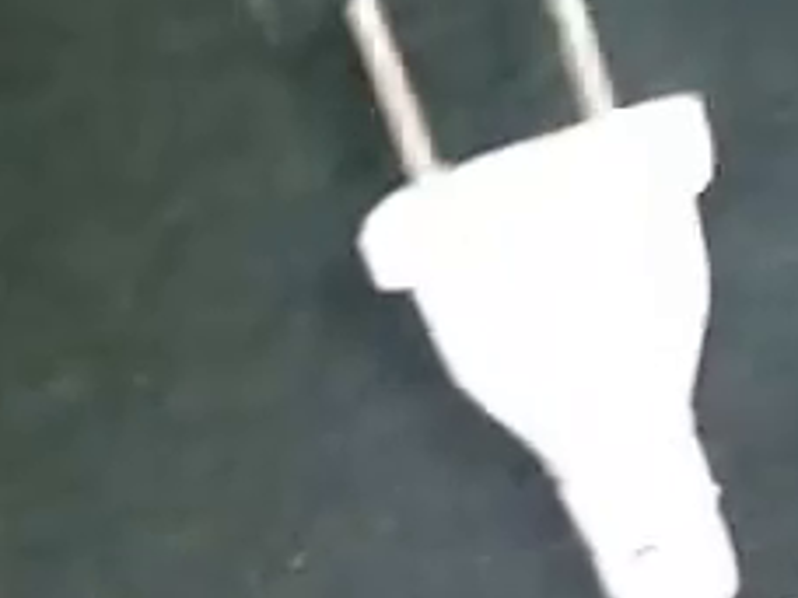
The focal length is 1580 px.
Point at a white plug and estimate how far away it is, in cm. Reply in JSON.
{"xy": [554, 288], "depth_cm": 11.0}
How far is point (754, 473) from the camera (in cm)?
13.0
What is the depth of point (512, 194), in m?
0.109
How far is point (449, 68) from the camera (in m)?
0.116
